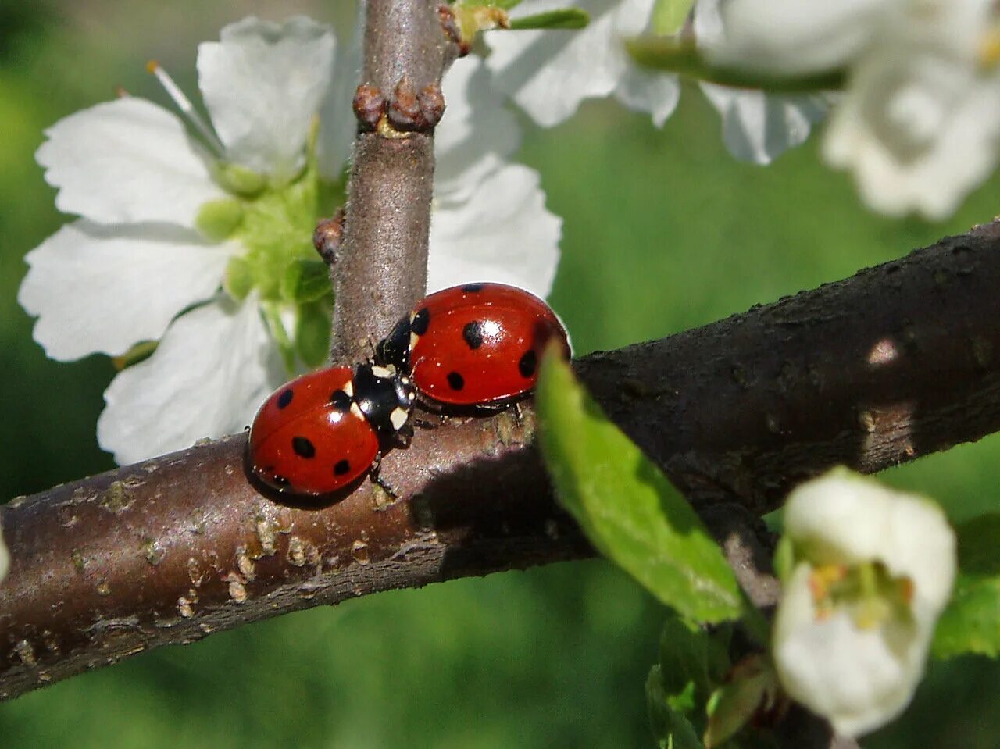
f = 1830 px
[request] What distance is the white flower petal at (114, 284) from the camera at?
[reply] roughly 9.0 centimeters
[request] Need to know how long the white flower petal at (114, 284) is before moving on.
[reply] roughly 1.0 centimeters
